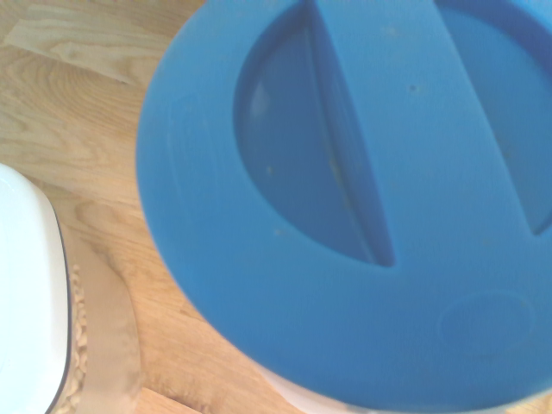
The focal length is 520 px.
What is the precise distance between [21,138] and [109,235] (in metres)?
0.114

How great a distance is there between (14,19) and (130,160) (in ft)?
0.601

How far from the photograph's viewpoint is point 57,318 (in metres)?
0.211

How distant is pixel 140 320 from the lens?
0.350 m

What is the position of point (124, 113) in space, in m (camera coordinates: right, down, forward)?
(-0.119, -0.070, 0.411)

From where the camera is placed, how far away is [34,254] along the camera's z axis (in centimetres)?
21.6

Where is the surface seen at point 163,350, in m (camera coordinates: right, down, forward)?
(-0.074, 0.097, 0.342)

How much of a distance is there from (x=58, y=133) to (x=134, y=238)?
0.112 metres

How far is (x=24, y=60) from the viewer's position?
1.441 ft

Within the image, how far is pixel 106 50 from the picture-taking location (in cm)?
43.6

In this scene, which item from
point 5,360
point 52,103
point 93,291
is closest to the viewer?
point 5,360

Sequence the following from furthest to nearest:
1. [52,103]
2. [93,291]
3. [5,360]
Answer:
[52,103], [93,291], [5,360]

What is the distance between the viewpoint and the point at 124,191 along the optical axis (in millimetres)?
386

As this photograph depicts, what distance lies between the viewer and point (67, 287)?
0.736ft

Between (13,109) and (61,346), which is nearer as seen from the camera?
(61,346)

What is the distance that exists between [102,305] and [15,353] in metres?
0.089

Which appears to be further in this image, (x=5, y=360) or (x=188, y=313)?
(x=188, y=313)

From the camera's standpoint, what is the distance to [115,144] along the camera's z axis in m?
0.401

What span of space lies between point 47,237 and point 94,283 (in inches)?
2.75

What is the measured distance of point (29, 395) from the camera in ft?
0.654

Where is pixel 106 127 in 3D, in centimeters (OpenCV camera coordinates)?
(-13.2, -5.8, 40.8)

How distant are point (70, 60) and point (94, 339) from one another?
10.39 inches

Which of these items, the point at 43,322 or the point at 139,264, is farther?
the point at 139,264
